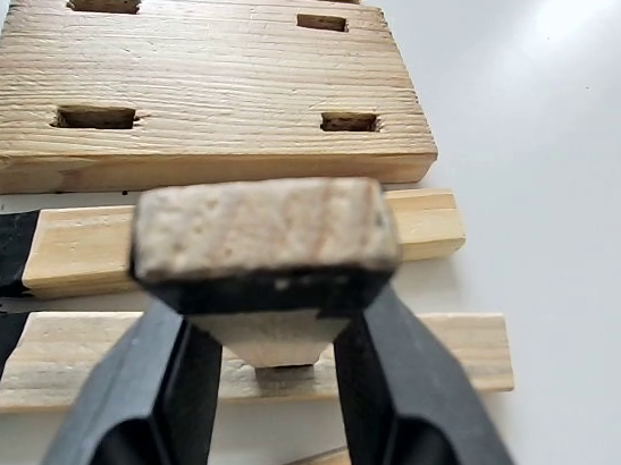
| distance from camera to pixel (437, 347) | 6.5 cm. |
| the crossbar @ (267, 230) camera range | 4.9 cm. |
| camera-to-pixel (404, 311) distance | 7.1 cm. |
| the crossbar @ (267, 230) distance from pixel (299, 389) | 8.3 cm. |
| real distance pixel (308, 145) to pixel (47, 254) | 11.6 cm. |
| pixel (299, 389) observed depth | 11.3 cm. |
